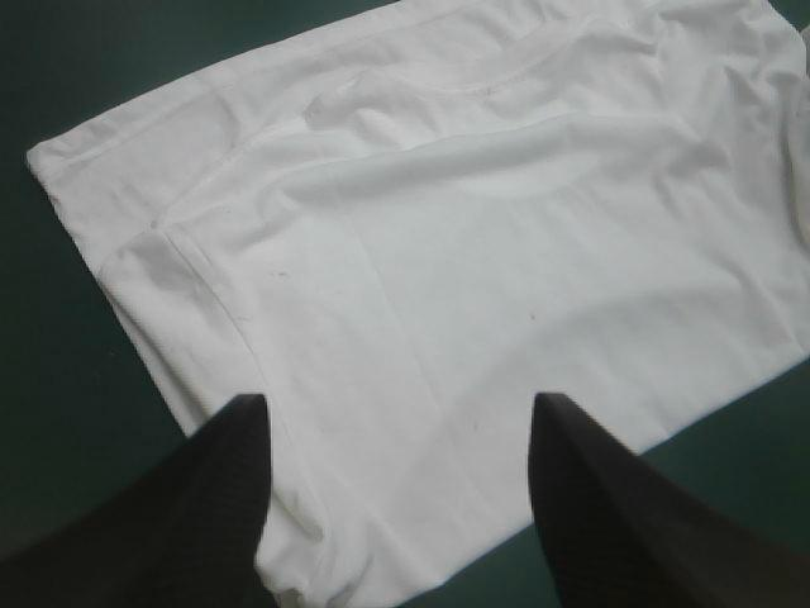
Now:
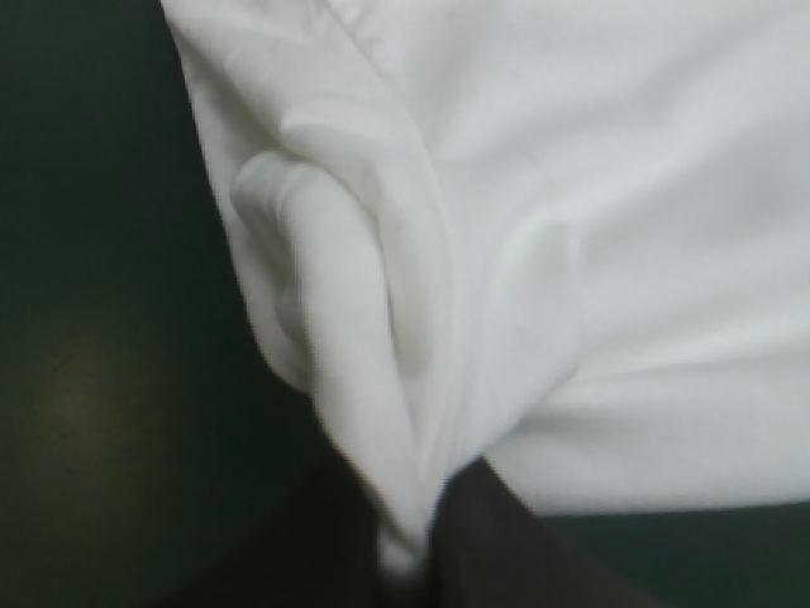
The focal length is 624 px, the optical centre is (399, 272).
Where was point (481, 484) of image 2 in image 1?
on the gripper
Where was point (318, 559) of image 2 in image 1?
on the gripper
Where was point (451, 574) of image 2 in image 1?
on the gripper
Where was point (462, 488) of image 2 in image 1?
on the gripper
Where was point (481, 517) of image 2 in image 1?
on the gripper
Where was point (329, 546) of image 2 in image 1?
on the gripper
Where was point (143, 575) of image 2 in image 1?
out of view
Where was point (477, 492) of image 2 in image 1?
on the gripper
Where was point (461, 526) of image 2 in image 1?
on the gripper
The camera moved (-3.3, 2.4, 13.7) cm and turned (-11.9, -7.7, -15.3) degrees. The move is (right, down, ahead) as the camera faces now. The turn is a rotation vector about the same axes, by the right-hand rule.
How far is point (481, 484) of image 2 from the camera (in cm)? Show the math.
In image 1: it moves with the camera, so can't triangulate
Depth ≈ 8.4 cm
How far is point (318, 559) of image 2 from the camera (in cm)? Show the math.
In image 1: it moves with the camera, so can't triangulate
Depth ≈ 6.7 cm
